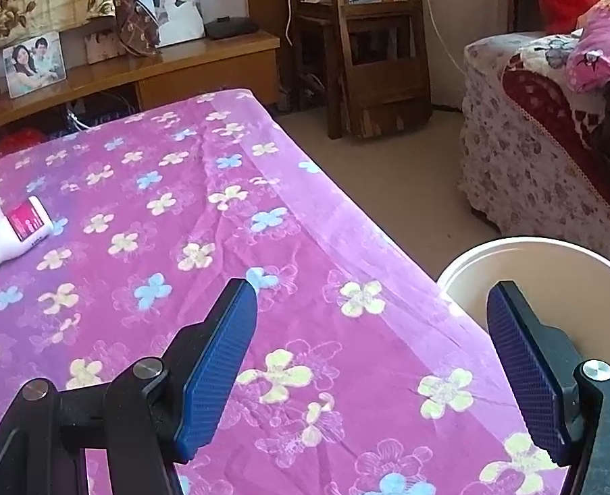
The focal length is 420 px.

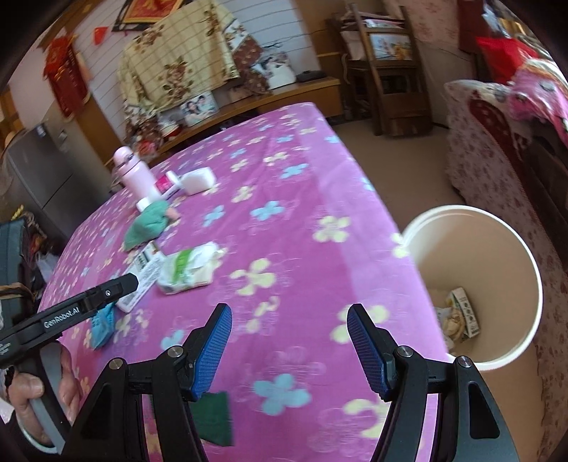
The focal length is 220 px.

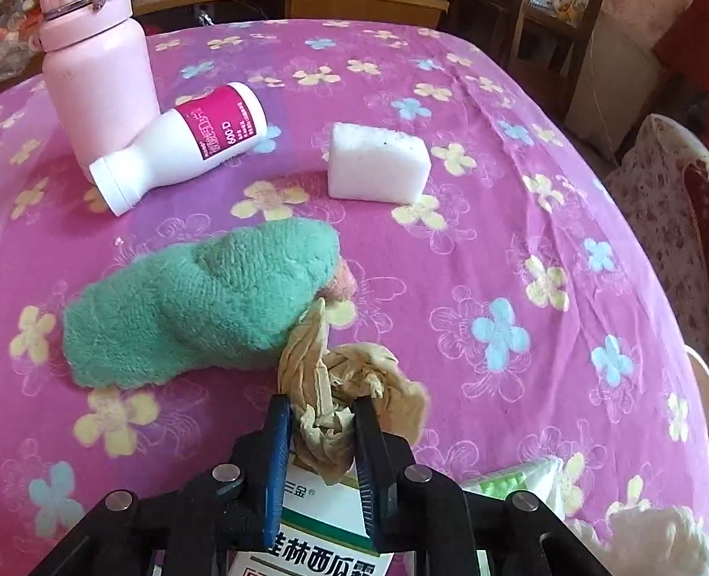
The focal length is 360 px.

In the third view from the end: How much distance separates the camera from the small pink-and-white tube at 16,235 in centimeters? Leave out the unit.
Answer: 39.7
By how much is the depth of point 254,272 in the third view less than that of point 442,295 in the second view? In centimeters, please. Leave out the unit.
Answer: 28.5
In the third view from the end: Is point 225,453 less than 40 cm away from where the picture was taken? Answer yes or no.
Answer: yes
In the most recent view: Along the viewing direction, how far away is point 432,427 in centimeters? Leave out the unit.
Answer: 15.0
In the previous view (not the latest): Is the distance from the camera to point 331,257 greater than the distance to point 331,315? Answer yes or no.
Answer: yes
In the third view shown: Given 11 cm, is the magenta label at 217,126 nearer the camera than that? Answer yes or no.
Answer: no
